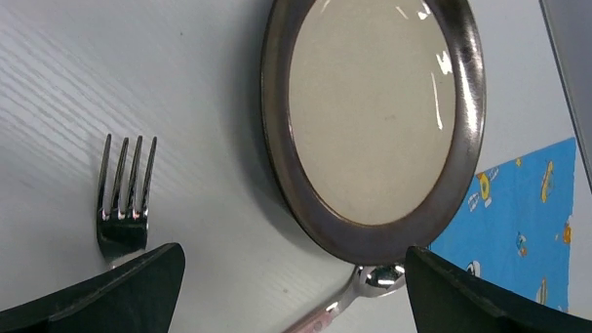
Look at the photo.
Which way should the end effector shift to line up with the spoon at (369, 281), left or right?
right
How far is the blue astronaut-print cloth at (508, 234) laterally from where the fingertips are in centimeters? Just the number. Count left as positive.
-24.0
From where this photo was taken, how far away is the fork at (120, 225) in centimeters? Just the number.
18.2
How far must I translate sideways so my jaws align with the fork at (120, 225) in centimeters? Just the number. Count left as positive.
8.5
Along the approach vector, what's the offset from the TCP to the blue astronaut-print cloth in centimeters? Just the number.
17.9
Give the along-axis distance from the fingertip plane to the spoon. Report lengths in centimeters. Just the number.
6.0
